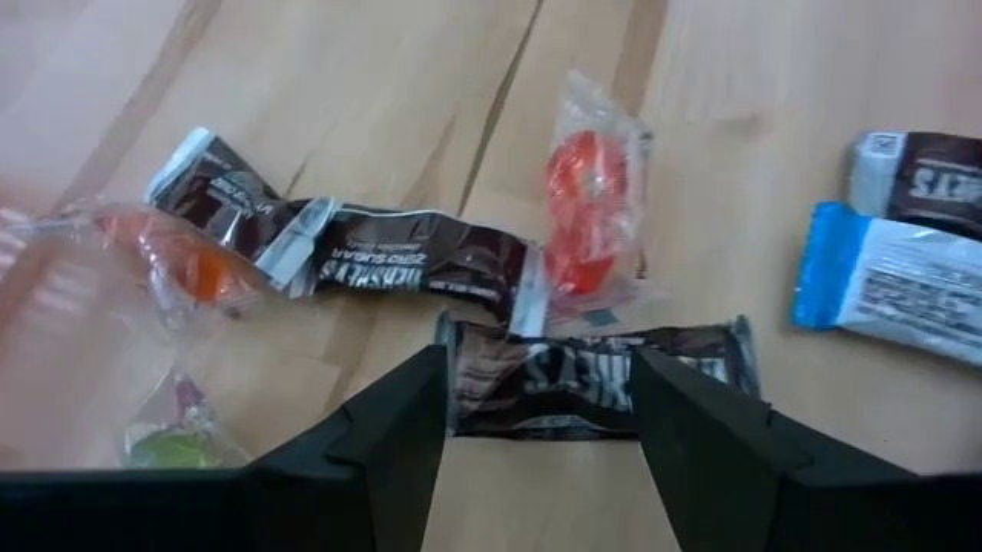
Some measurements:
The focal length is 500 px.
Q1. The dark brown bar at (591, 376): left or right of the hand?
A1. Right.

